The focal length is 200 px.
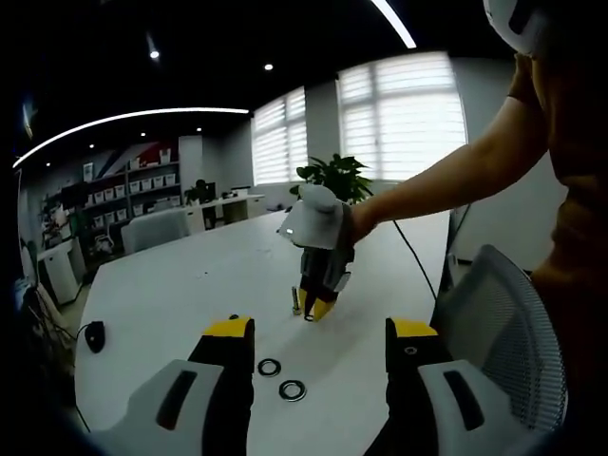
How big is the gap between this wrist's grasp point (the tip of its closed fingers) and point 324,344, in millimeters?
212

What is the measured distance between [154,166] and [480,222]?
6016mm

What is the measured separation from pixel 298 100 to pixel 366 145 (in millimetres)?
1625

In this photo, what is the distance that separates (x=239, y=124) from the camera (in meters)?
4.23

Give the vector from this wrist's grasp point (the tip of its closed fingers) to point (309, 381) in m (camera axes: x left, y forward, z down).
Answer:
(0.012, 0.103, 0.143)

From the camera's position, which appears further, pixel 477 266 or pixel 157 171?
pixel 157 171

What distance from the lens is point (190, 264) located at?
61.3cm

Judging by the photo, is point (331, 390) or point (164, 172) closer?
point (331, 390)

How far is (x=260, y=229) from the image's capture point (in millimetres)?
1058

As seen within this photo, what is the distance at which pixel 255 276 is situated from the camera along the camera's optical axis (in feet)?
1.73

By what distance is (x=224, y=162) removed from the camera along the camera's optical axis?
4.98 metres

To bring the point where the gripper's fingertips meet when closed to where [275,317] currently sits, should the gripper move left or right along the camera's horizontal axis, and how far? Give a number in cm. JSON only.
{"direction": "left", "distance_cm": 8.1}

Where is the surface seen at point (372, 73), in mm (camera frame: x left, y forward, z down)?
(-799, 2053, -2205)

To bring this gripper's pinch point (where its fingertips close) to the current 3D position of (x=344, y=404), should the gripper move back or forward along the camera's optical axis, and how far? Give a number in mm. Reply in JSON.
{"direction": "forward", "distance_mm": 63}

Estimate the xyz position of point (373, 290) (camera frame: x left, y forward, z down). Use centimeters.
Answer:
(-13.4, 43.4, 13.1)

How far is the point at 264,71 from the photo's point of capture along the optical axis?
2.64 metres

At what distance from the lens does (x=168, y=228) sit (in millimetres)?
1068

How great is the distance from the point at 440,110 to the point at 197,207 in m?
3.38

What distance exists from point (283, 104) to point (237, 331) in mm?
4083

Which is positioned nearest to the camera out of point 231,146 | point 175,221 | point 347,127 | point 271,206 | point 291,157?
point 175,221

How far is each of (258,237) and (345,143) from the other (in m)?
2.32

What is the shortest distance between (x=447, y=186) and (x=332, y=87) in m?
3.12

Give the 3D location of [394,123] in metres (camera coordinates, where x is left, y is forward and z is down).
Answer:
(-1.007, 2.130, -1.391)

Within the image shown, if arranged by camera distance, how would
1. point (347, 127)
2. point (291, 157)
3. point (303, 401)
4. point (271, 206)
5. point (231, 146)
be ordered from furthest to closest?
point (231, 146)
point (271, 206)
point (291, 157)
point (347, 127)
point (303, 401)

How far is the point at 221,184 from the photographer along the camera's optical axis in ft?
16.97

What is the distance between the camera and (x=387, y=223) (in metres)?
1.03

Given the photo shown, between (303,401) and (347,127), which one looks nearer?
(303,401)
